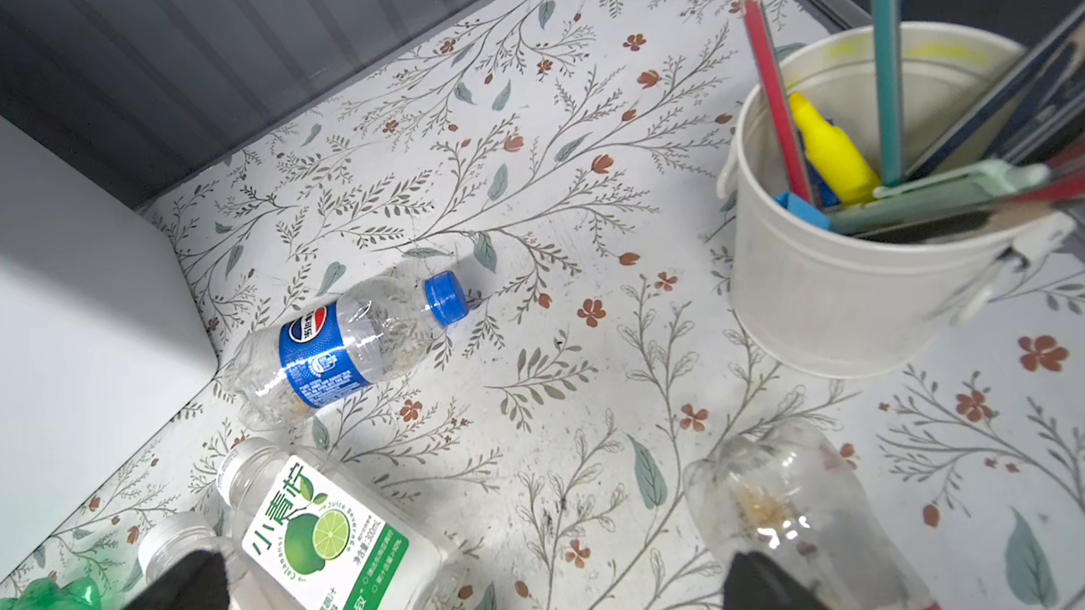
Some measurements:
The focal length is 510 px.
Input: What horizontal direction, left or right, takes the red-labelled bottle located at column 775, row 496 to the blue-labelled bottle located at column 301, row 362 in this picture?
Options: right | left
Output: left
Input: To get to the blue-labelled bottle located at column 301, row 362, what vertical direction in the photo does the red-labelled bottle located at column 775, row 496 need to move in?
Options: down | up
Output: up
Input: Would you say the blue-labelled bottle located at column 301, row 362 is narrower than 110 mm?
Options: No | Yes
Output: Yes
Input: depth check: moving the blue-labelled bottle located at column 301, row 362 to the red-labelled bottle located at column 775, row 496, does it go closer to the camera or farther from it?
Options: closer | farther
Output: closer
